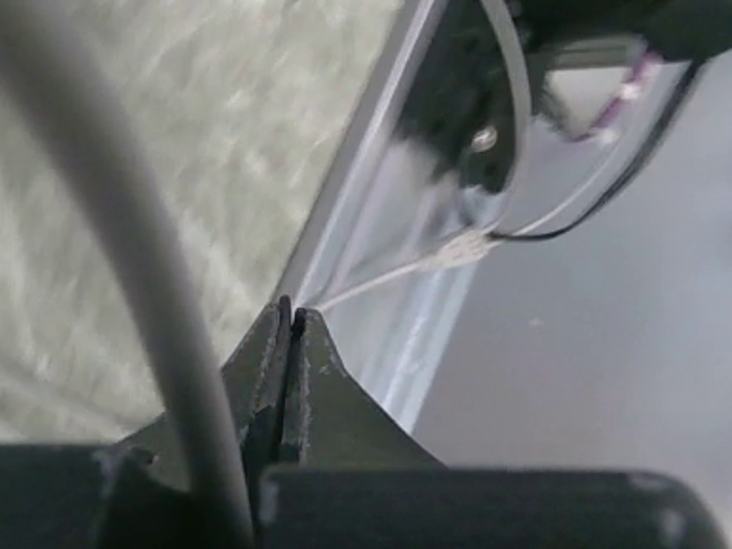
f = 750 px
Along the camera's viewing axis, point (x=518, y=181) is 36 cm out.
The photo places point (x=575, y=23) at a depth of 31 cm.
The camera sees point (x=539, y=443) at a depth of 41 cm.
